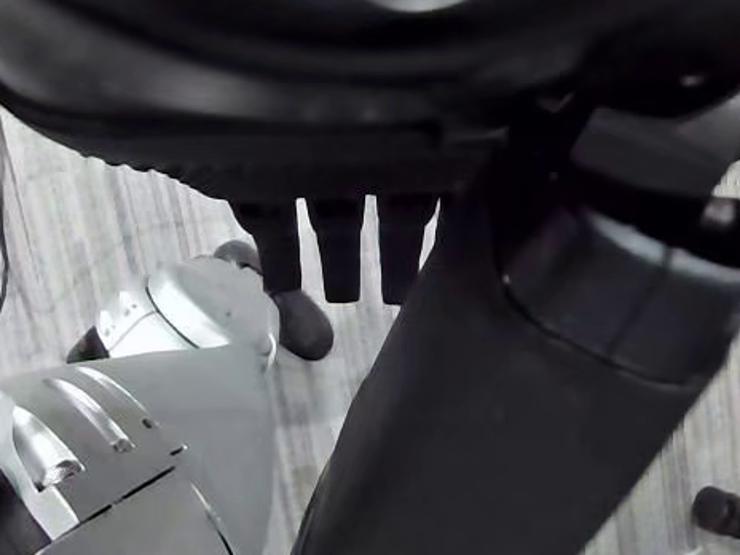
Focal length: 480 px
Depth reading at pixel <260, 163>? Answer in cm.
7.1 cm
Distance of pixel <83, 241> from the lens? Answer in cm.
61.0 cm
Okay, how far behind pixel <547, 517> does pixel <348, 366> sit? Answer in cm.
56.8 cm
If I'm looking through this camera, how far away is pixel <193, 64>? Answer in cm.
5.3 cm
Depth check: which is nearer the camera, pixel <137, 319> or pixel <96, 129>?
pixel <96, 129>
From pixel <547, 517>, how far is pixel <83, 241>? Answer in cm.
66.5 cm
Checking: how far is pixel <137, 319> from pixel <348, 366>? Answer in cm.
36.7 cm
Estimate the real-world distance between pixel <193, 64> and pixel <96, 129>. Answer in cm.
1.8 cm
